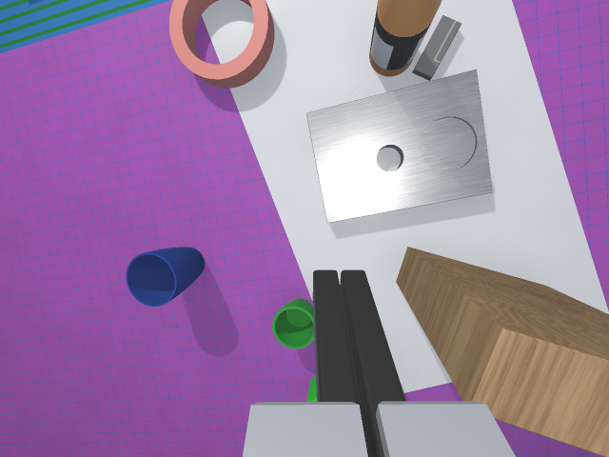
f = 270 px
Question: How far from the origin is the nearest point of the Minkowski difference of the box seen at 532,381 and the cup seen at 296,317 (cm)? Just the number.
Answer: 9.1

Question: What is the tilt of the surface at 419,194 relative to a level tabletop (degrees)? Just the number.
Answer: 0

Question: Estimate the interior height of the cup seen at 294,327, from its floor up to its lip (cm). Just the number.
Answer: 3.2

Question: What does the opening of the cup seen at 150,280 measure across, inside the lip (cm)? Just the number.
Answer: 5.2

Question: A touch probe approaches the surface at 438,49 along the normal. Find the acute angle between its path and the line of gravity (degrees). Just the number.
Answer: 0

